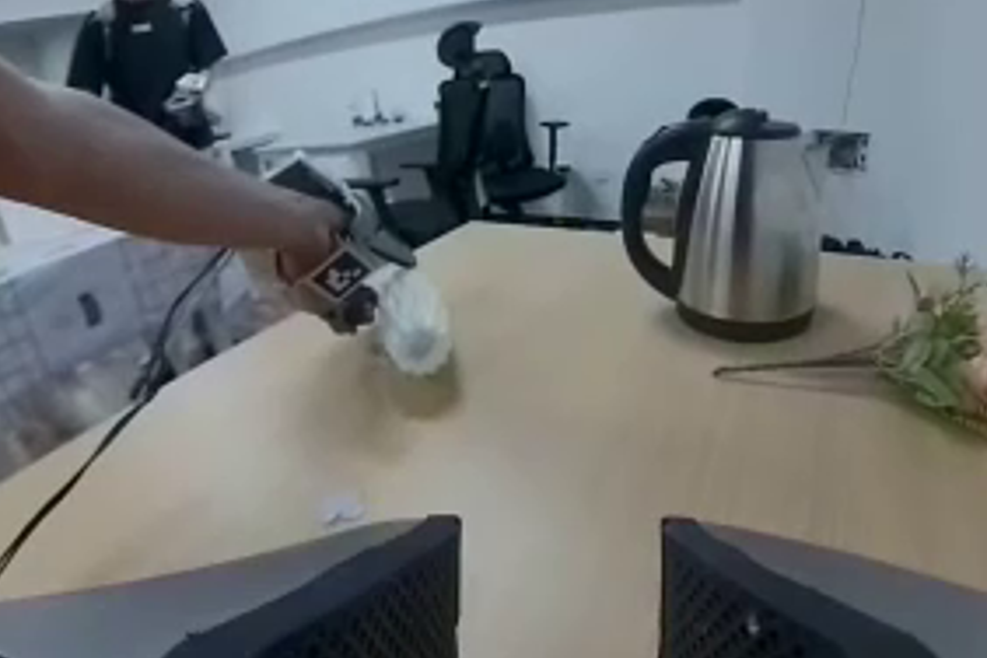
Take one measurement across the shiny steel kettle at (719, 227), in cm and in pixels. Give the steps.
Actual size ≈ 21.9 cm
Endpoints: (719, 117), (719, 334)
Size in pixels = 334 - 117 = 217 px
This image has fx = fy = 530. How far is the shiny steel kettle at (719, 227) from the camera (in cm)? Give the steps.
Distance from the camera = focal length · actual size / size in pixels = 530 · 21.9 / 217 = 53.5 cm
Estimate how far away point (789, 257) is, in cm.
49.2
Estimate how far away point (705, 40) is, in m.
2.520
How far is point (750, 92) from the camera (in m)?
2.486
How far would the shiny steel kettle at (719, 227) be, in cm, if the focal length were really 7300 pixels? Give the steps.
Distance from the camera = focal length · actual size / size in pixels = 7300 · 21.9 / 217 = 736.7 cm
